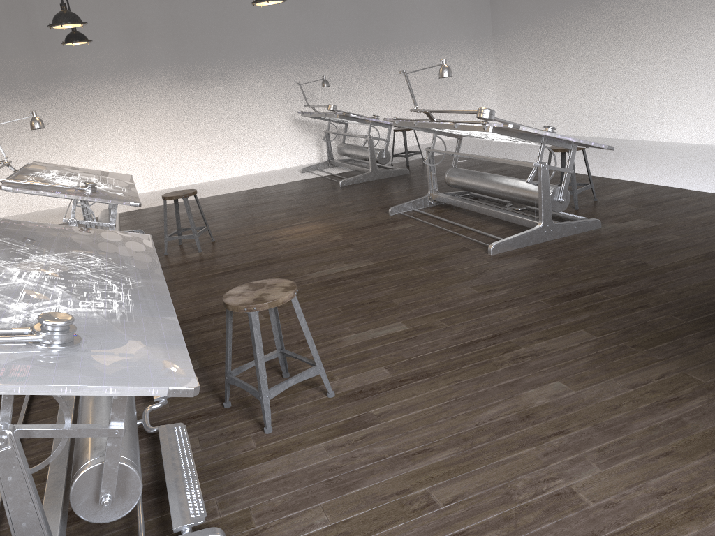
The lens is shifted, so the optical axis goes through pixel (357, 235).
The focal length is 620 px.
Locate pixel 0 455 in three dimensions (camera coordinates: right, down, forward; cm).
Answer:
(-91, 56, 158)

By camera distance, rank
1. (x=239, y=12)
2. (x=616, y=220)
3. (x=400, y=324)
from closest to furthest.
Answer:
(x=400, y=324)
(x=616, y=220)
(x=239, y=12)

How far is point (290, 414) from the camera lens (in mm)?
2612

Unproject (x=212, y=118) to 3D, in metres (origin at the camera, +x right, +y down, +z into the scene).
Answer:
(-2.26, -1.82, 9.65)

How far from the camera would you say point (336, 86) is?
10.3m

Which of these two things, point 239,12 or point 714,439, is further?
point 239,12

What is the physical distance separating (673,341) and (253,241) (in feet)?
12.1

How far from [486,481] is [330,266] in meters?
2.68

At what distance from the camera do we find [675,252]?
3959 millimetres

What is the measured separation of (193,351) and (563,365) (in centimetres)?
192

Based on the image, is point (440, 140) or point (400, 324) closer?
point (400, 324)

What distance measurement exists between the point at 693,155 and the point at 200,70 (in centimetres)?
686

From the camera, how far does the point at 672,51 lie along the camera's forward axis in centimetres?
772

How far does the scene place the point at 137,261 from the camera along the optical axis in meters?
2.79

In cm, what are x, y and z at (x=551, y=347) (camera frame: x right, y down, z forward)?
(91, 52, 290)

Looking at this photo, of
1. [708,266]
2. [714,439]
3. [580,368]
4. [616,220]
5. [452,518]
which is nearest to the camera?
[452,518]

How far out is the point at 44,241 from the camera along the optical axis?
2.84m

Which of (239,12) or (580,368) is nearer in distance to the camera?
(580,368)

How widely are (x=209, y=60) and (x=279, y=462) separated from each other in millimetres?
8235

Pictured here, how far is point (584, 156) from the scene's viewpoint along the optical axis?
5.40 meters

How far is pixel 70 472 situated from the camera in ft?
7.25

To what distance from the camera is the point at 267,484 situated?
7.12 ft

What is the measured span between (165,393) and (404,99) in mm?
9709
